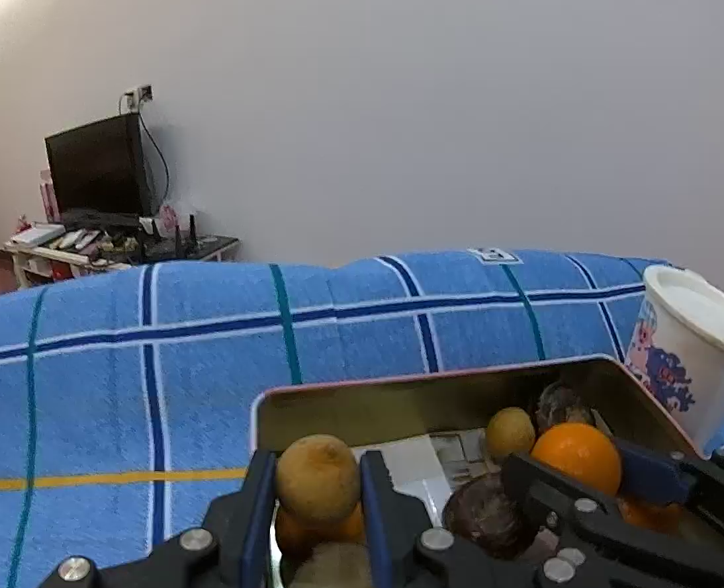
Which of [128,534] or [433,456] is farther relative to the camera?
[433,456]

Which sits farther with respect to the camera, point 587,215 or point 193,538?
point 587,215

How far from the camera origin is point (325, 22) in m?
1.041

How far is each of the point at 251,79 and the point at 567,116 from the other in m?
0.976

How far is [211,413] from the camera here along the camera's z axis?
192mm

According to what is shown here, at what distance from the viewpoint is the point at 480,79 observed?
96.5cm

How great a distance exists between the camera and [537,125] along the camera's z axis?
37.67 inches

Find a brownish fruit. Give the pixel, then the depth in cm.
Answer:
(319, 485), 9.7 cm

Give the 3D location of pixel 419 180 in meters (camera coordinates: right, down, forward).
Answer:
(0.171, -0.335, 1.155)

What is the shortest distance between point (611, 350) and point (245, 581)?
0.288m

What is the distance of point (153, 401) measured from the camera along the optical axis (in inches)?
7.33

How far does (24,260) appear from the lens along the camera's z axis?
1683 millimetres

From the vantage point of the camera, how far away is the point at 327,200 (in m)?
1.292

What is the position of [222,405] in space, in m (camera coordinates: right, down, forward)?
(-0.072, 0.057, 0.195)

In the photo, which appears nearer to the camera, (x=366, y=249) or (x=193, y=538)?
(x=193, y=538)

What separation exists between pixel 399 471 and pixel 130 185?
162.3cm

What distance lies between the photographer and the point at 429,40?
0.969 m

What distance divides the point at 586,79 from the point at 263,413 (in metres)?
1.133
